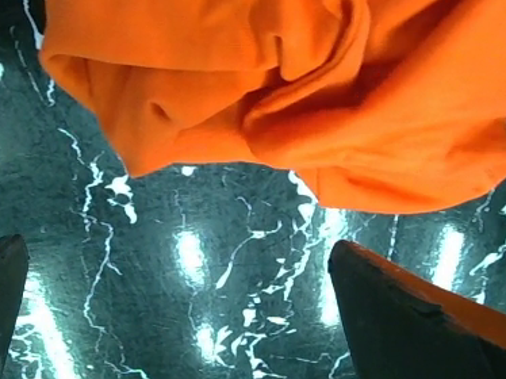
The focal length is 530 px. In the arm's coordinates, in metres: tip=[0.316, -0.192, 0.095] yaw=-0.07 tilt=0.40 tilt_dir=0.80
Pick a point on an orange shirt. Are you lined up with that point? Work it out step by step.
Orange shirt: at (267, 52)
Spot straight below the gripper: (152, 177)
Gap right in the image ≈ 0.032 m
Gap up in the image ≈ 0.045 m
Image right, in the arm's axes = (cos(yaw), sin(yaw)) = (cos(-0.07), sin(-0.07)) = (0.998, -0.070)
Image up, in the arm's axes = (-sin(yaw), cos(yaw)) = (0.070, 0.998)
Move = gap right × image right + gap up × image up = 0.032 × (0.998, -0.070) + 0.045 × (0.070, 0.998) = (0.035, 0.043) m
New position = tip + move = (0.316, -0.192) + (0.035, 0.043) = (0.351, -0.149) m
Distance to move = √(0.035² + 0.043²) = 0.055 m
Lined up (within 0.02 m)? 0.055 ≥ 0.02, so no
